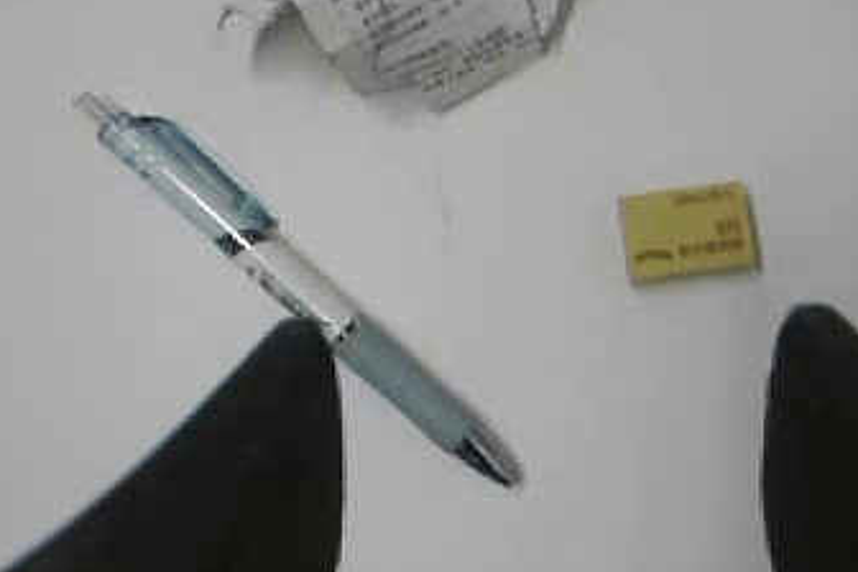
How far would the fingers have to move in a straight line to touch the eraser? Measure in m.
0.189
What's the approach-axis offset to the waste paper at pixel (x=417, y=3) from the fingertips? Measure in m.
0.184
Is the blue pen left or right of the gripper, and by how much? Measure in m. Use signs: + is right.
-0.061
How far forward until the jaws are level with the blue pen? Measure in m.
0.169
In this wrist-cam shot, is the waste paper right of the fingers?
No.
